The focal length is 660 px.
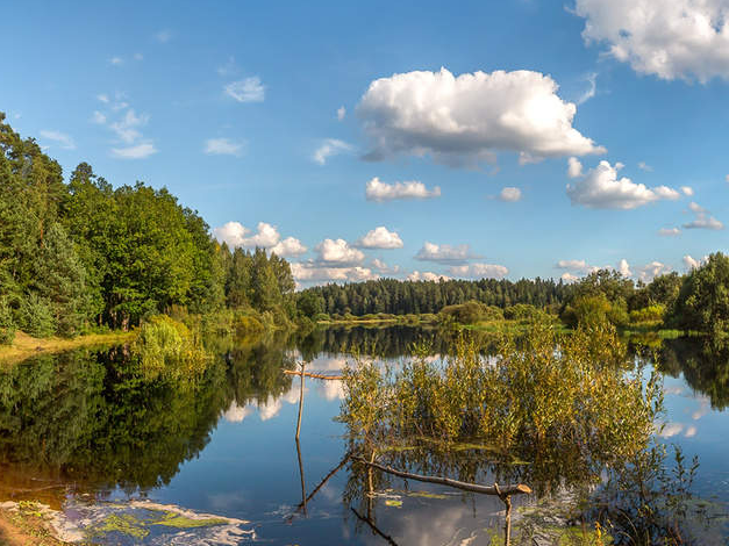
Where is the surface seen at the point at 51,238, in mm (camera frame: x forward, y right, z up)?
(59661, -24636, 2617)

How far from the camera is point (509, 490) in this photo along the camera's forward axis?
1171 centimetres

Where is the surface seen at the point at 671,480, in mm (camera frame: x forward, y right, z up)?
(17854, 9095, -6149)

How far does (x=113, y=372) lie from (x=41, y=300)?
1877 centimetres

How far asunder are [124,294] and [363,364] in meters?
48.6

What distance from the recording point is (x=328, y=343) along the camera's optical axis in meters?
77.5

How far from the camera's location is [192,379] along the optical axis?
1700 inches

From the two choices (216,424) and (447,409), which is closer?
(447,409)

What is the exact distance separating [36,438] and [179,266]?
47.1m

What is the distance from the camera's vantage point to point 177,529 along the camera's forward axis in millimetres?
16233

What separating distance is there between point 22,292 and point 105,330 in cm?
1246

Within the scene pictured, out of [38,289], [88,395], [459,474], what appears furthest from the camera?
[38,289]

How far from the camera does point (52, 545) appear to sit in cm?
1414

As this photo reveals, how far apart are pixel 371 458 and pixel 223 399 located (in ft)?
57.7

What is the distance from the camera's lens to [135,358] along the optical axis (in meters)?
53.0

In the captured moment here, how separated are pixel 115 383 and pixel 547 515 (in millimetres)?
29767

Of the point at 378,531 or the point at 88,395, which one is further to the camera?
the point at 88,395

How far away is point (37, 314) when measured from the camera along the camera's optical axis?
5852 cm

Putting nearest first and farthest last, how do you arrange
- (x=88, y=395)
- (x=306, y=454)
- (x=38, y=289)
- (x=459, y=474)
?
(x=459, y=474) < (x=306, y=454) < (x=88, y=395) < (x=38, y=289)

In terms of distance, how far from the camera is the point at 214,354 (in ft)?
192

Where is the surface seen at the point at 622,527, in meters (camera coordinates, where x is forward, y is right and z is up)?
(14.50, 6.15, -6.06)

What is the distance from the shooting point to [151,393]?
3704 cm

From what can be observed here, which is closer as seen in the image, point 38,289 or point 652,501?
point 652,501
